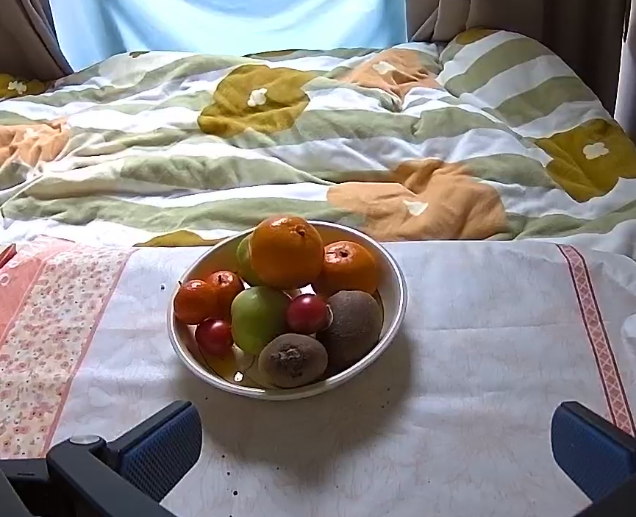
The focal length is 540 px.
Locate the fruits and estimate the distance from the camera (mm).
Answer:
(278, 300), 420 mm

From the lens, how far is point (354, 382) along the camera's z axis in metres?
0.419

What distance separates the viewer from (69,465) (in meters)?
0.080

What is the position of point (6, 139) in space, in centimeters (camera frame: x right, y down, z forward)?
(-75.5, -28.8, 114.6)

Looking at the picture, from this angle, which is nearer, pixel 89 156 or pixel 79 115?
pixel 89 156

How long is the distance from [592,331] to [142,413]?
1.248 feet

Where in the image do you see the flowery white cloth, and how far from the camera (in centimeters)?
(482, 337), 43.6 centimeters

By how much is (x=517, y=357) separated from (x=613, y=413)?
0.301ft

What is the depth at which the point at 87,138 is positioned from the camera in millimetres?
1142

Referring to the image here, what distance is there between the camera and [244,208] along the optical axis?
2.924ft

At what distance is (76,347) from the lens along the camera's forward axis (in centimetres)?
47.4

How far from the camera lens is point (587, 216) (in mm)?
787

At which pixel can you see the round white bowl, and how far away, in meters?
(392,294), 0.450 meters

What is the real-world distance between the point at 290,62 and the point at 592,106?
73.5 centimetres

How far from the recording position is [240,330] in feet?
1.372

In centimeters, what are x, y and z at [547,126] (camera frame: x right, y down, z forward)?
(45.8, -27.0, 101.8)

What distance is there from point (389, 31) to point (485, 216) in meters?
0.962

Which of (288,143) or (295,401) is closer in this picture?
(295,401)

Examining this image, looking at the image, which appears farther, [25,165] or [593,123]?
[25,165]

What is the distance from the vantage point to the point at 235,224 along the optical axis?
2.880 feet
